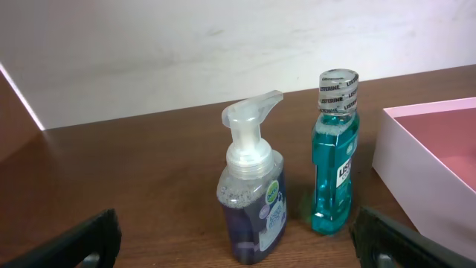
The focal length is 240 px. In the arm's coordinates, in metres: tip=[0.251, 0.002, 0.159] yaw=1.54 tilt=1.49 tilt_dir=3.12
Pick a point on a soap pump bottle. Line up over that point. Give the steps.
Soap pump bottle: pixel (253, 194)
Spot straight below the gripper: below the image
Error right in the image ≈ 0.002 m
Error up in the image ≈ 0.084 m
Image right, in the arm's axes = (cos(yaw), sin(yaw)) = (cos(1.54), sin(1.54)) = (0.031, 1.000)
Image up, in the arm's axes = (-sin(yaw), cos(yaw)) = (-1.000, 0.031)
Move = error right · image right + error up · image up = 0.002 · (0.031, 1.000) + 0.084 · (-1.000, 0.031) = (-0.084, 0.005) m
New position = tip + move = (0.251, 0.002) + (-0.084, 0.005) = (0.167, 0.007) m
Length of the move = √((-0.084)² + 0.005²) = 0.084 m
Lined up before the move (within 0.02 m)? 0.084 ≥ 0.02, so no
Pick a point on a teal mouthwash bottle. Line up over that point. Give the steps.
Teal mouthwash bottle: pixel (335, 161)
Spot straight below the gripper: below the image
Error right in the image ≈ 0.078 m
Error up in the image ≈ 0.104 m
Image right, in the arm's axes = (cos(yaw), sin(yaw)) = (cos(1.54), sin(1.54)) = (0.031, 1.000)
Image up, in the arm's axes = (-sin(yaw), cos(yaw)) = (-1.000, 0.031)
Move = error right · image right + error up · image up = 0.078 · (0.031, 1.000) + 0.104 · (-1.000, 0.031) = (-0.102, 0.081) m
New position = tip + move = (0.251, 0.002) + (-0.102, 0.081) = (0.149, 0.083) m
Length of the move = √((-0.102)² + 0.081²) = 0.130 m
Lined up before the move (within 0.02 m)? 0.130 ≥ 0.02, so no
